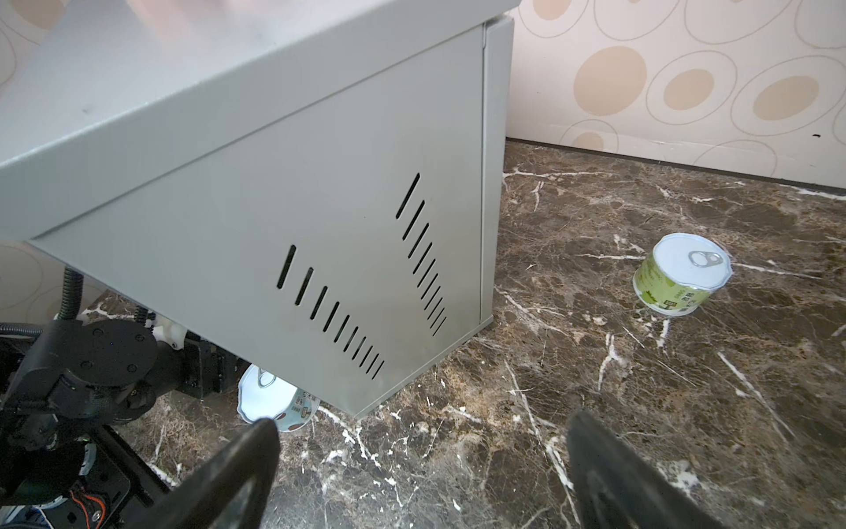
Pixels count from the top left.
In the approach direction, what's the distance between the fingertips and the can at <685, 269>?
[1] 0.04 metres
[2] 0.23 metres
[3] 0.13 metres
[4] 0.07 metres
2
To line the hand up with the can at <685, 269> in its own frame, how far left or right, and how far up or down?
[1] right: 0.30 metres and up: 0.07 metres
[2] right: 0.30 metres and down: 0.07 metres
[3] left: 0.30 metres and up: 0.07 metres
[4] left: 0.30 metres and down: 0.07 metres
2
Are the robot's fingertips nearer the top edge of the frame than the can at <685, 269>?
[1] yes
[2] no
2
